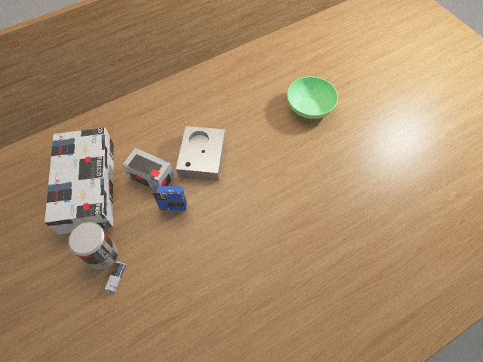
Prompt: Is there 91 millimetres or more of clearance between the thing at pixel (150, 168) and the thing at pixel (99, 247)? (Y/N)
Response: Y

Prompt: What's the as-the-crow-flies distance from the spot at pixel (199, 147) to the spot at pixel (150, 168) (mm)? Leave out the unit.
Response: 149

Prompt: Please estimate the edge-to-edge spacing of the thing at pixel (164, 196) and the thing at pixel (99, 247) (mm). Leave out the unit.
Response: 129

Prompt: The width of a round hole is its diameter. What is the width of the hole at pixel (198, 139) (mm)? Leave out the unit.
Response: 53

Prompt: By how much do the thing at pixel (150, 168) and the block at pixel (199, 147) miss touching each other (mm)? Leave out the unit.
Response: 10

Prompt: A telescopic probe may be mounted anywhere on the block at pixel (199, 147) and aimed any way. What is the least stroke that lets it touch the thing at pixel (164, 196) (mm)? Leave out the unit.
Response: 73

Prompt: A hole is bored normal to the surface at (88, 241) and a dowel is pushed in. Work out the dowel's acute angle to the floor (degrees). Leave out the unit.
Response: 90

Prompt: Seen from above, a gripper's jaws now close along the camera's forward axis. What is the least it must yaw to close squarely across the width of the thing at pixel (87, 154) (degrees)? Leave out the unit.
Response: 81

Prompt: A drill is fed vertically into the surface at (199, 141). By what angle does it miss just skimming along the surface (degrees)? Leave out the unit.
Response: 90

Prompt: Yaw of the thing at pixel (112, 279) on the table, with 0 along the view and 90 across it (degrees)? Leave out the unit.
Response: 15

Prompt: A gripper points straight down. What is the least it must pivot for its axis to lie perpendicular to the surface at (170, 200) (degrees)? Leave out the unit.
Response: 90

